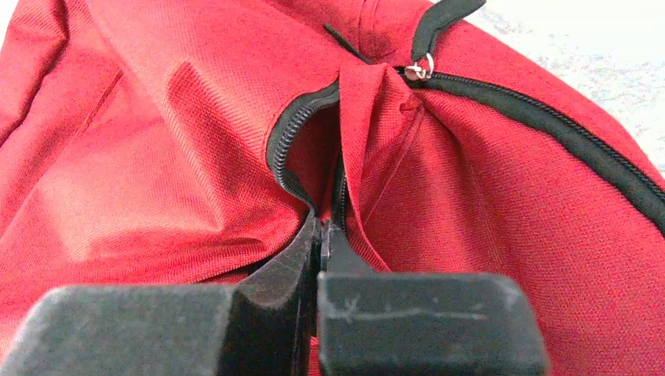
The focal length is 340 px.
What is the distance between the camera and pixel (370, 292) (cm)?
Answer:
roughly 3.3 cm
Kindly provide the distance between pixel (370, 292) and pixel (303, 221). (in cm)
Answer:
roughly 13.5 cm
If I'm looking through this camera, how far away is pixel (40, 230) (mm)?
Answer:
roughly 213 mm
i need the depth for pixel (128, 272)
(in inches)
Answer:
roughly 7.5 in
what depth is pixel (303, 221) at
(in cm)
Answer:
roughly 16.7 cm
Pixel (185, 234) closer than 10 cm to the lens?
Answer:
no
